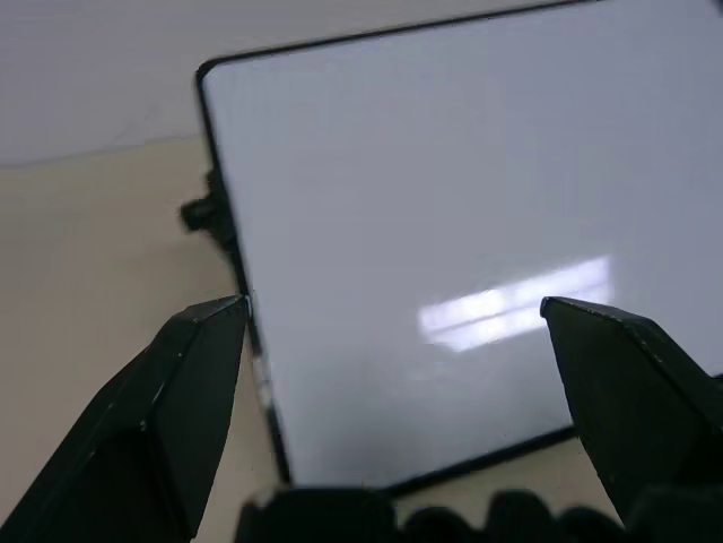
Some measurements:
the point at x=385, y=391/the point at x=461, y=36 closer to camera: The point at x=385, y=391.
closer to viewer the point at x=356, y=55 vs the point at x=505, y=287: The point at x=505, y=287.
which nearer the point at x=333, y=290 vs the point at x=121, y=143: The point at x=333, y=290.
